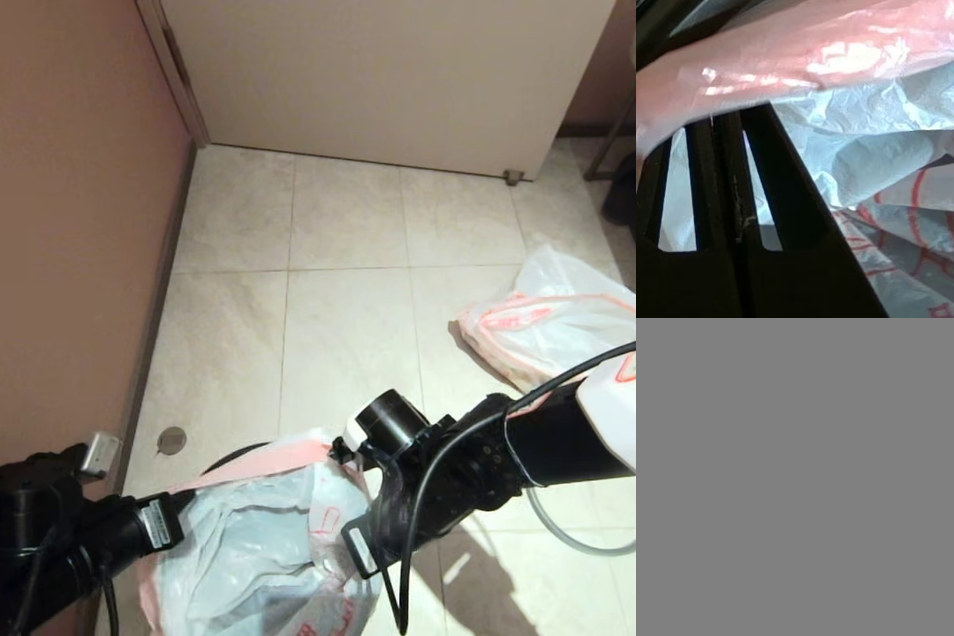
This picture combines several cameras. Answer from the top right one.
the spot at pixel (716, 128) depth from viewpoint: 10.8 centimeters
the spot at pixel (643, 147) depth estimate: 10.4 centimeters
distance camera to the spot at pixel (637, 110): 10.1 centimeters
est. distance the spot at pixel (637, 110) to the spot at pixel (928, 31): 5.8 centimeters
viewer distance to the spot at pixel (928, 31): 11.7 centimeters
